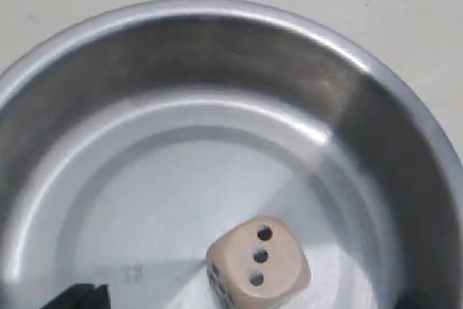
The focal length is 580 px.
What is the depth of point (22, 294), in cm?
20.8
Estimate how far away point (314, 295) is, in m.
0.227
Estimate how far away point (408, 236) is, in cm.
22.5
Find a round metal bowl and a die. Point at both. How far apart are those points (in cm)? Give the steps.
Round metal bowl: pixel (168, 122), depth ≈ 24.6 cm
Die: pixel (256, 263), depth ≈ 20.0 cm
Offset in the image plane ≈ 6.7 cm
Depth offset = 24.6 - 20.0 = 4.6 cm
Straight-line distance = sqrt(offset in the image plane^2 + depth offset^2) = sqrt(6.7^2 + 4.6^2) = 8.1 cm
